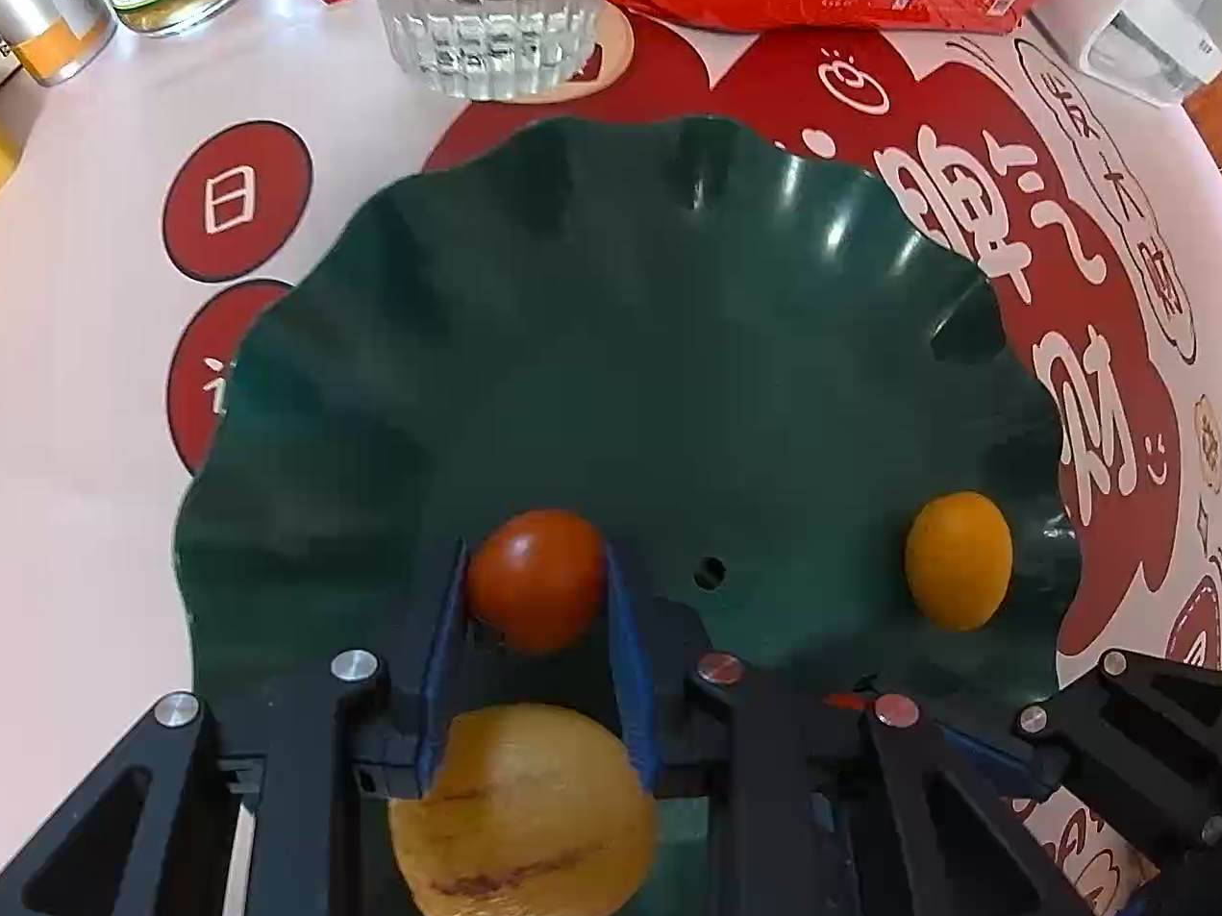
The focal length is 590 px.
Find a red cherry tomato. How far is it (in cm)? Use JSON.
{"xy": [537, 590], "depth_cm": 10.4}
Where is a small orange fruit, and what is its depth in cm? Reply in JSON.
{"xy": [959, 559], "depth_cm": 11.2}
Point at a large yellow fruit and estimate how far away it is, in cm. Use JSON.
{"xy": [526, 824], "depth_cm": 7.7}
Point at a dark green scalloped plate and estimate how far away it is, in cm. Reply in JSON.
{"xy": [627, 353], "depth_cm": 14.5}
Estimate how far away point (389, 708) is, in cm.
7.2
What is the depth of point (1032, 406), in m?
0.128
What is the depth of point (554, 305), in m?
0.142
